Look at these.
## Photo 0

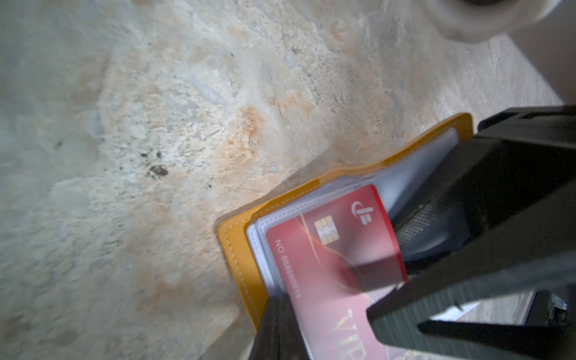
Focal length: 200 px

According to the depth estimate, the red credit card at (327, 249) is nine centimetres from the camera.
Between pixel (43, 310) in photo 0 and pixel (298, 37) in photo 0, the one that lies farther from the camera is pixel (298, 37) in photo 0.
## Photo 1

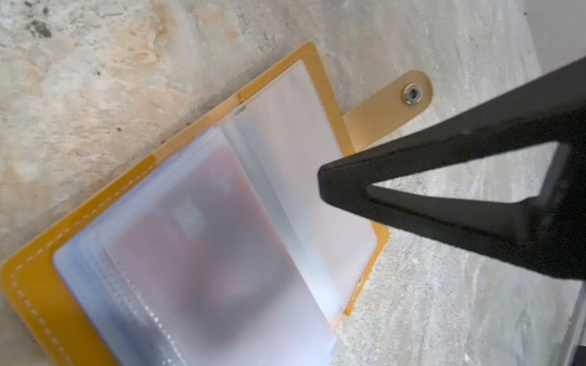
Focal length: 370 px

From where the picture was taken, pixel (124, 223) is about ten centimetres away.
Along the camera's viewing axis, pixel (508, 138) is eleven centimetres out.
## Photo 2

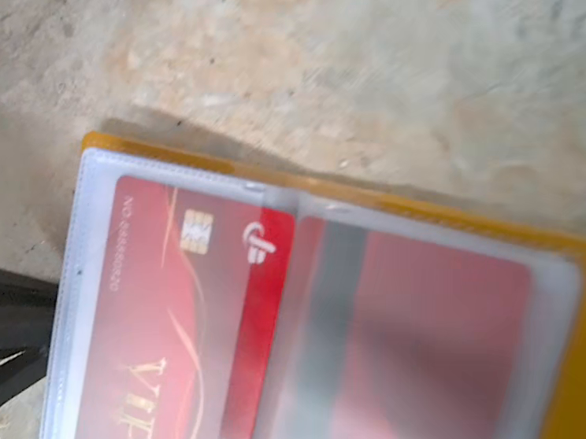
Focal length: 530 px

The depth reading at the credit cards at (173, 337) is fifteen centimetres.
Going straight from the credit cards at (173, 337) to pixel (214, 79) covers eight centimetres.
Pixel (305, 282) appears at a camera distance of fourteen centimetres.
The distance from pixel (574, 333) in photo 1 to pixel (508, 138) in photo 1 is forty-five centimetres.
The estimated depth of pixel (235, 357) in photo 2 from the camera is fifteen centimetres.
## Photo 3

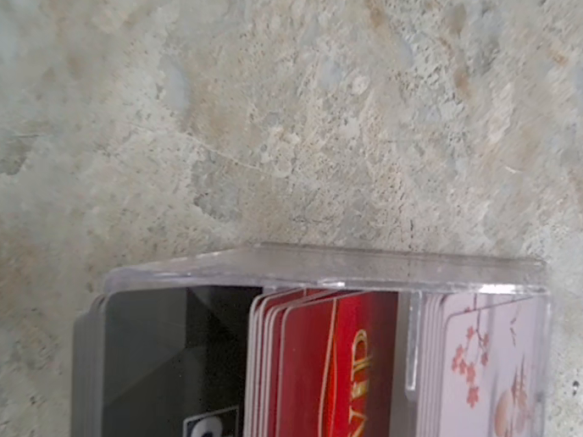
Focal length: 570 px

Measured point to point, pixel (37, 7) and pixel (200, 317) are twelve centimetres apart.
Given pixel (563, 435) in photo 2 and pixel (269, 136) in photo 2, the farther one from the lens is pixel (269, 136) in photo 2.
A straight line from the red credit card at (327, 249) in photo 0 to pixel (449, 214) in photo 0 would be six centimetres long.
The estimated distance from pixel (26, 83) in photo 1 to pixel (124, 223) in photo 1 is five centimetres.
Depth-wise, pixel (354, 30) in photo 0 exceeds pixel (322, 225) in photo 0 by four centimetres.
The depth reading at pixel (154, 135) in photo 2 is seventeen centimetres.
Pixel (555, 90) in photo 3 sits seventeen centimetres from the camera.
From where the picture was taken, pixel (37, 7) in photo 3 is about eighteen centimetres away.
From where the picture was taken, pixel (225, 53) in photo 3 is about eighteen centimetres away.
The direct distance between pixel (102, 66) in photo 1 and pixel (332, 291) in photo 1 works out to thirteen centimetres.
